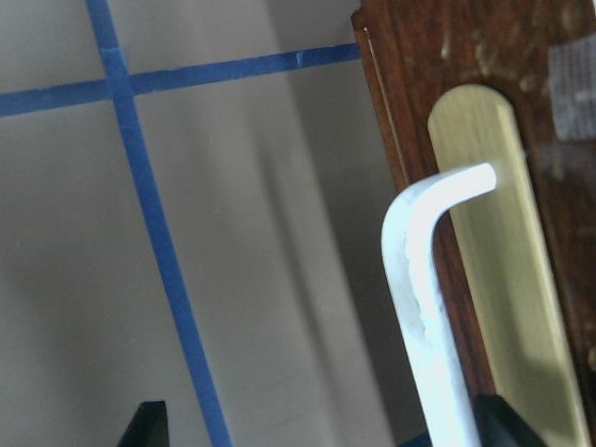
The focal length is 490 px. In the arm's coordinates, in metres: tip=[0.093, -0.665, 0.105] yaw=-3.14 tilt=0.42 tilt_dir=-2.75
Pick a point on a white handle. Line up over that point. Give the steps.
White handle: pixel (418, 296)
Where the gripper would land: (223, 350)
Error right in the picture ≈ 0.015 m
Error up in the picture ≈ 0.039 m
Picture right, in the arm's axes = (cos(yaw), sin(yaw)) = (cos(-3.14), sin(-3.14)) = (-1.000, -0.002)
Picture up, in the arm's axes = (-sin(yaw), cos(yaw)) = (0.002, -1.000)
Move = error right × picture right + error up × picture up = 0.015 × (-1.000, -0.002) + 0.039 × (0.002, -1.000) = (-0.015, -0.039) m
Target = tip + move = (0.093, -0.665) + (-0.015, -0.039) = (0.078, -0.704) m
Distance to move = √((-0.015)² + (-0.039)²) = 0.042 m
Already lined up (within 0.02 m)? 0.042 ≥ 0.02, so no
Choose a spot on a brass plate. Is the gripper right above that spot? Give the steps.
Brass plate: pixel (509, 296)
Where the gripper would land: (223, 350)
Error right in the picture ≈ 0.057 m
Error up in the picture ≈ 0.036 m
Picture right, in the arm's axes = (cos(yaw), sin(yaw)) = (cos(-3.14), sin(-3.14)) = (-1.000, -0.002)
Picture up, in the arm's axes = (-sin(yaw), cos(yaw)) = (0.002, -1.000)
Move = error right × picture right + error up × picture up = 0.057 × (-1.000, -0.002) + 0.036 × (0.002, -1.000) = (-0.057, -0.036) m
Target = tip + move = (0.093, -0.665) + (-0.057, -0.036) = (0.036, -0.701) m
Distance to move = √((-0.057)² + (-0.036)²) = 0.067 m
Lined up (within 0.02 m)? 0.067 ≥ 0.02, so no
